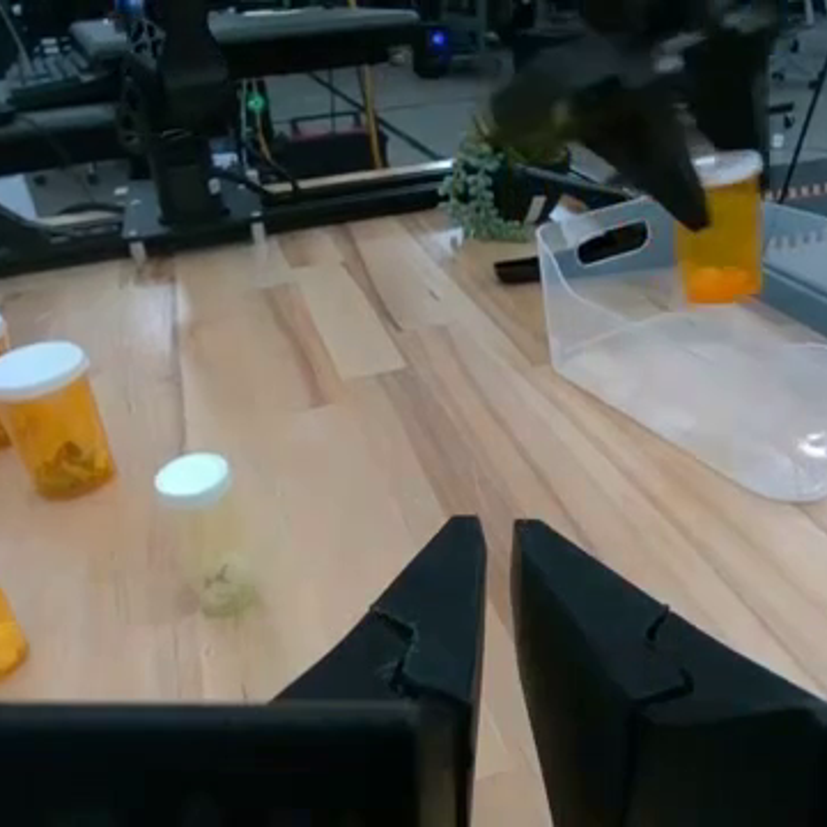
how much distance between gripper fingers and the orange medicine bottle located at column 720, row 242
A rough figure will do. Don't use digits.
Three hundred fourteen millimetres.
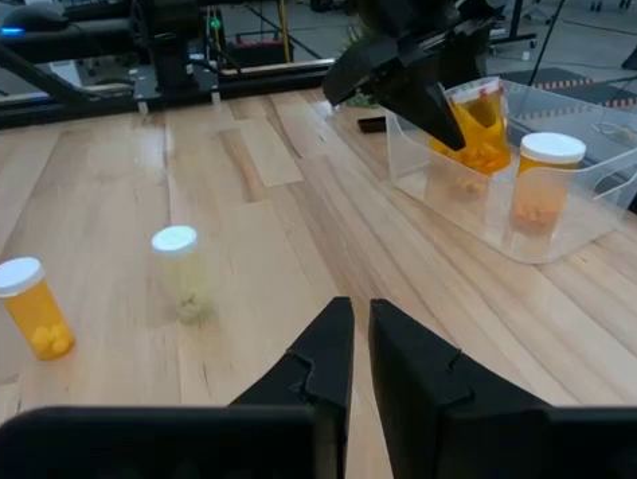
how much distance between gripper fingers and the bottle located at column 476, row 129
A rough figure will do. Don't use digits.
Two hundred eighty-two millimetres.
